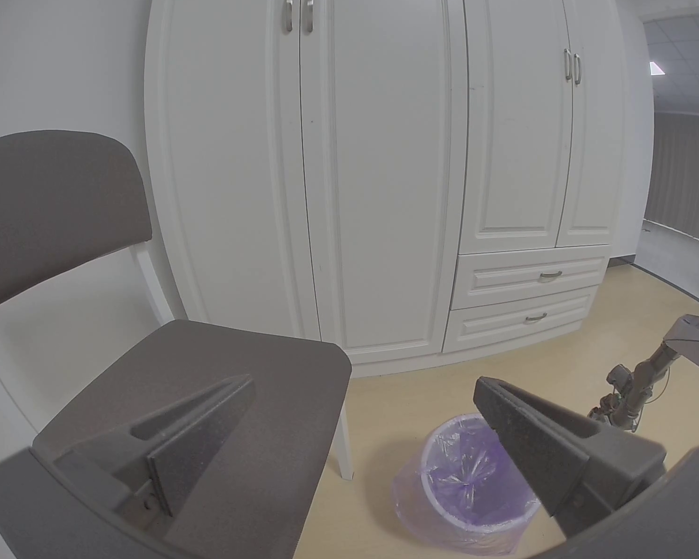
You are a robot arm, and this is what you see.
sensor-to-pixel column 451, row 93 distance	45.2 cm
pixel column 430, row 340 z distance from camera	77.6 cm
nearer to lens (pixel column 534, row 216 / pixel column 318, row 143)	pixel column 318, row 143
